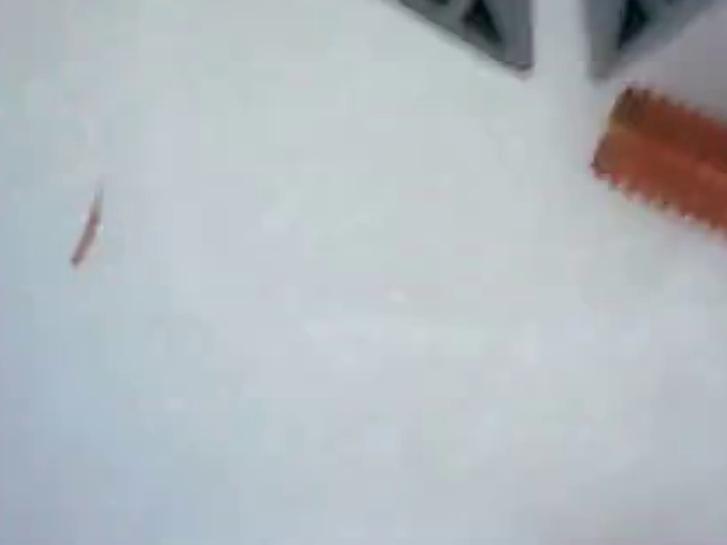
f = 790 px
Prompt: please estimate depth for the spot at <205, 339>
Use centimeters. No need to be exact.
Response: Maybe 16 cm.

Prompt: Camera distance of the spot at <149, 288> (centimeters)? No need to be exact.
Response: 17 cm.

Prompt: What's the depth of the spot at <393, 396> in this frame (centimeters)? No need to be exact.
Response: About 17 cm from the camera.

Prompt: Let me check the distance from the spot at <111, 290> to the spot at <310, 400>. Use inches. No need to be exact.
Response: Around 2 in.

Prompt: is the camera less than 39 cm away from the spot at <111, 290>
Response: Yes

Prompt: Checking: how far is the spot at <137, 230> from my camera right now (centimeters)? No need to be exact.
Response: About 17 cm.

